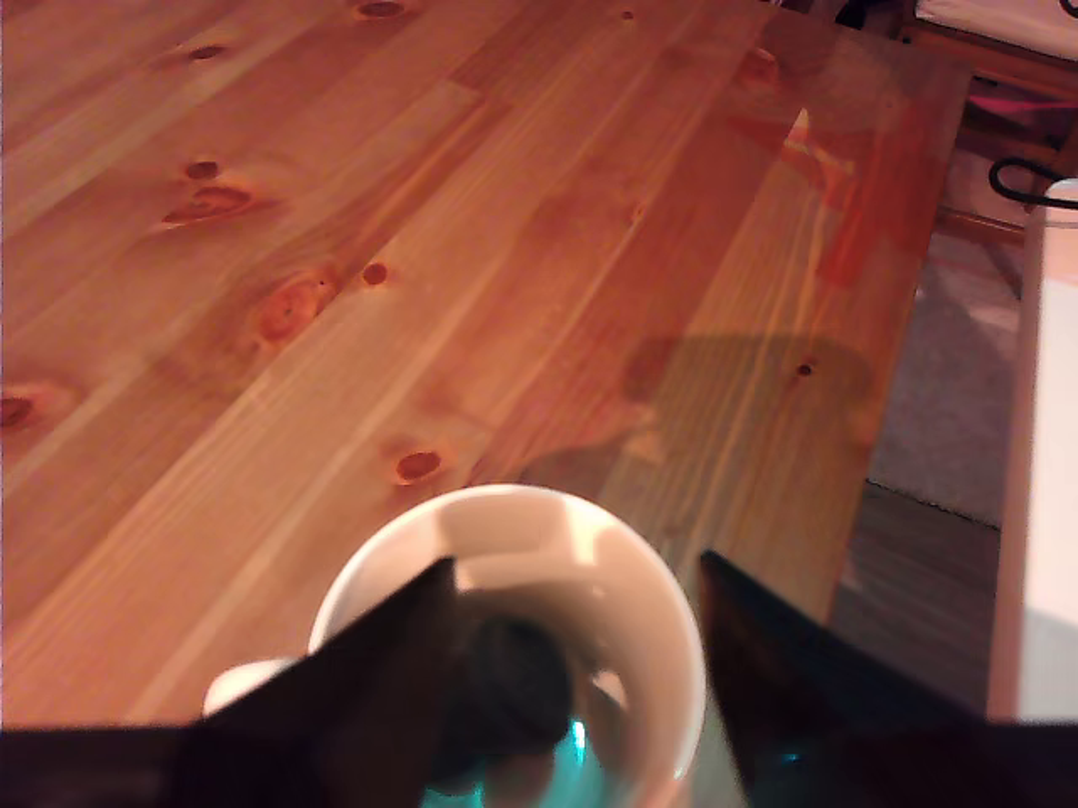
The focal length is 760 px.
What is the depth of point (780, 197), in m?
0.39
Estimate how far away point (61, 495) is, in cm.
26.0
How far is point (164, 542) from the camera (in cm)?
25.3
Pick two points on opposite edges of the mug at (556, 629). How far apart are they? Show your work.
Actual size ~ 7.9 cm
Opposite edges: (370, 538), (705, 702)
Apparent size = sqrt((705 - 370)**2 + (702 - 538)**2) = 373 px
